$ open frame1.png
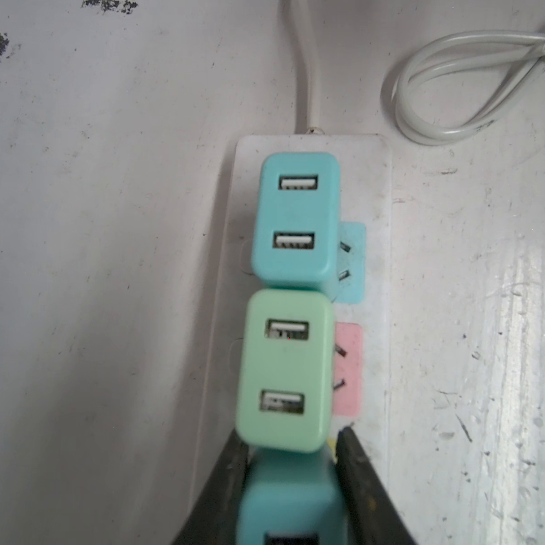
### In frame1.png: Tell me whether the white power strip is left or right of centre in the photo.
Right.

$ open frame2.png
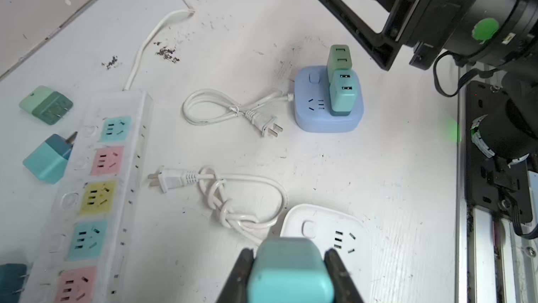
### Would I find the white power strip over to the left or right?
Left.

